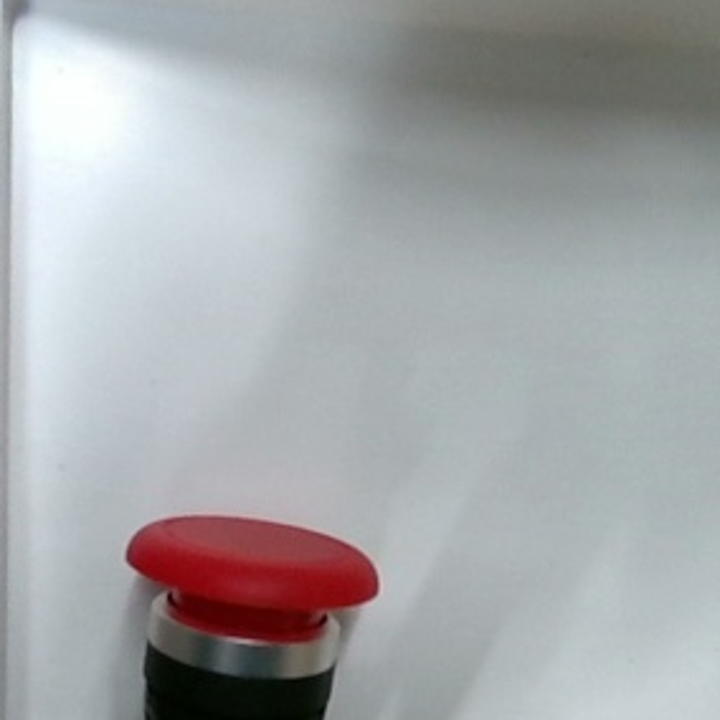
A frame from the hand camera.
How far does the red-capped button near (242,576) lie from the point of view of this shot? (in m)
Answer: That's 0.133 m.
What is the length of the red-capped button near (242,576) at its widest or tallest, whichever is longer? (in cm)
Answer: That's around 3.5 cm.
